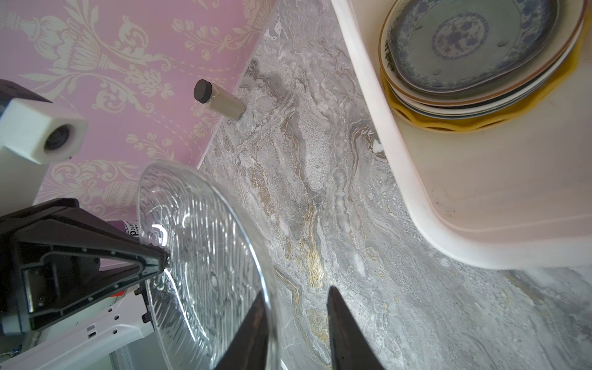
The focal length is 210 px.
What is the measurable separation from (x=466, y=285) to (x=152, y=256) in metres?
0.348

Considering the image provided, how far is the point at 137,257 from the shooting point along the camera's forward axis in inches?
6.15

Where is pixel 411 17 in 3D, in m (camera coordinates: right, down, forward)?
(0.148, -0.200, 0.272)

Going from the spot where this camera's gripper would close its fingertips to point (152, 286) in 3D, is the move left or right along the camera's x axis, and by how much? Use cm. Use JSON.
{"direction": "left", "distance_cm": 12.6}

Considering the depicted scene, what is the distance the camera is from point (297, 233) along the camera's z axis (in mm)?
395

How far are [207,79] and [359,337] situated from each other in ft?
2.014

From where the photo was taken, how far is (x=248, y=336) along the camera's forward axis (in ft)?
0.218

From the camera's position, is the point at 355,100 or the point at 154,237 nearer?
the point at 154,237

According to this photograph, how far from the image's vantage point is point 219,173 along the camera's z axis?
0.528 meters

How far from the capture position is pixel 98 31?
37.1cm

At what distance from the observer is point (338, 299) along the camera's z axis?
0.083 meters

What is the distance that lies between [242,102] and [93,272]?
1.412ft

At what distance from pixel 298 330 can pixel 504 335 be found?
285 millimetres

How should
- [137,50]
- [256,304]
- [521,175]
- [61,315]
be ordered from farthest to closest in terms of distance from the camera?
1. [137,50]
2. [521,175]
3. [61,315]
4. [256,304]

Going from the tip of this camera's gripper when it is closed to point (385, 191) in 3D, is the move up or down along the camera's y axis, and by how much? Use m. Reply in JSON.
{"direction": "up", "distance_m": 0.034}

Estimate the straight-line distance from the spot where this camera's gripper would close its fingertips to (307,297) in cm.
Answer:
31.2

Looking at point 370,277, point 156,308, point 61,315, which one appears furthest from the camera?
point 370,277

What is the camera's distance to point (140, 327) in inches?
13.08

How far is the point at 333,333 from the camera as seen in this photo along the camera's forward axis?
7.6 centimetres

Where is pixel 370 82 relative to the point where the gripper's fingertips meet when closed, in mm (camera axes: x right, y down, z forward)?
(61, -126, 78)

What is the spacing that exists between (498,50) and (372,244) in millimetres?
270

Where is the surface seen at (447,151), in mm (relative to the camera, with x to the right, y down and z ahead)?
(206, -38, 287)

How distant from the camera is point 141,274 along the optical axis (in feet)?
0.526

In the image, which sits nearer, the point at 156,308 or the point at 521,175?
the point at 156,308

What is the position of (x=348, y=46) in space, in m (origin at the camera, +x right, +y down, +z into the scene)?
(0.046, -0.113, 0.187)

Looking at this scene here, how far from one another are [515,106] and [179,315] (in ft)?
1.260

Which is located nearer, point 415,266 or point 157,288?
point 157,288
